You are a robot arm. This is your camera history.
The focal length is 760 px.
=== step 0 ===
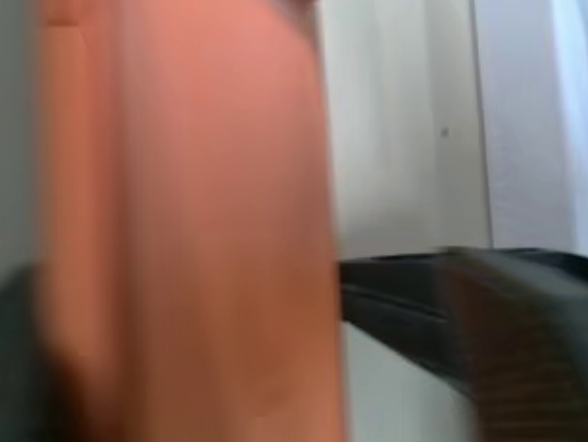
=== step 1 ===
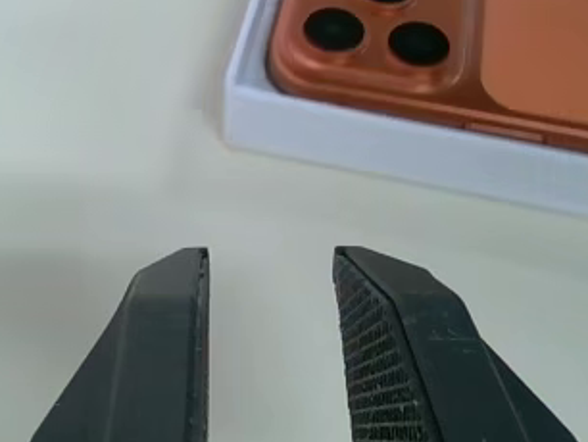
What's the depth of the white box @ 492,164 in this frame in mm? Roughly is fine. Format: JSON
{"value_mm": 183}
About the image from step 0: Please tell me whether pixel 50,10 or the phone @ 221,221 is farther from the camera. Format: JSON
{"value": "phone @ 221,221"}
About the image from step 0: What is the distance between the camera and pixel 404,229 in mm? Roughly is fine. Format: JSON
{"value_mm": 191}
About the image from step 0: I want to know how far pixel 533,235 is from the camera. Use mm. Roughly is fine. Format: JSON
{"value_mm": 220}
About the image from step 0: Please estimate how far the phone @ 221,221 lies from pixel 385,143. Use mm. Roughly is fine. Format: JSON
{"value_mm": 79}
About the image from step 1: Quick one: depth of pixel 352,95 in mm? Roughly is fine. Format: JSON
{"value_mm": 179}
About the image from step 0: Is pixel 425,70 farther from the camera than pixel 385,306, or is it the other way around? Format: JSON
{"value": "pixel 425,70"}
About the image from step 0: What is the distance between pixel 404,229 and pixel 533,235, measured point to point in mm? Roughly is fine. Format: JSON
{"value_mm": 49}
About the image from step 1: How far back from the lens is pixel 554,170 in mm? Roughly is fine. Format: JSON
{"value_mm": 181}
